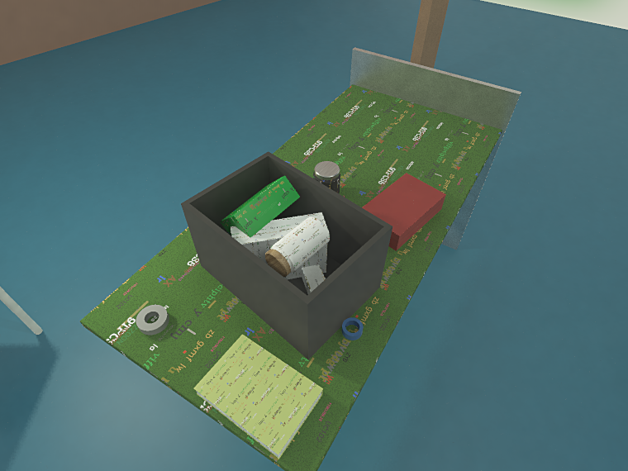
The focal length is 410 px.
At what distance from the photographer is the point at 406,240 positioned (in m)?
1.104

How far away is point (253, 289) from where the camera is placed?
2.873 ft

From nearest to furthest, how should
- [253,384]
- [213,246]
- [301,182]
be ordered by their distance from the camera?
1. [253,384]
2. [213,246]
3. [301,182]

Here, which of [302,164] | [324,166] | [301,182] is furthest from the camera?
[302,164]

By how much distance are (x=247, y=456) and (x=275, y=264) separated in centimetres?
88.4

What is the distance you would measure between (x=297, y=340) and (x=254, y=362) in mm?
98

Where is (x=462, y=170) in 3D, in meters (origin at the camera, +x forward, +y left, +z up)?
(1.323, -0.484, 0.212)

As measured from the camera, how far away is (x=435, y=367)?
5.174 ft

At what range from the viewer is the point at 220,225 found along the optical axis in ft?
3.311

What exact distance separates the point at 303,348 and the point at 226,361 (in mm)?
162

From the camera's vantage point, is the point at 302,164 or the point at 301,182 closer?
the point at 301,182

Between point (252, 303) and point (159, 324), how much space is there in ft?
0.696

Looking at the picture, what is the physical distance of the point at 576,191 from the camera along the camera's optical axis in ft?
7.472

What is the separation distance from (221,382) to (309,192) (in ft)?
1.514

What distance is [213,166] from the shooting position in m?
2.408

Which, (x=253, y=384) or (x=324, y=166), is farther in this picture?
(x=324, y=166)

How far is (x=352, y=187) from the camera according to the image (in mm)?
1263

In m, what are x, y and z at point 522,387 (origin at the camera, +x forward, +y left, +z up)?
(1.523, -0.786, -0.575)

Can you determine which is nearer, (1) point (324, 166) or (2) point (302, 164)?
(1) point (324, 166)

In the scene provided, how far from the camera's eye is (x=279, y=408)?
784 mm

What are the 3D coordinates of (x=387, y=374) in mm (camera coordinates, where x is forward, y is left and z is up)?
(1557, -280, -534)

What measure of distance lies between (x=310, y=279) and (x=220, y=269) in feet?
0.701

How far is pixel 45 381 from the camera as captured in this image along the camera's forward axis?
1537mm
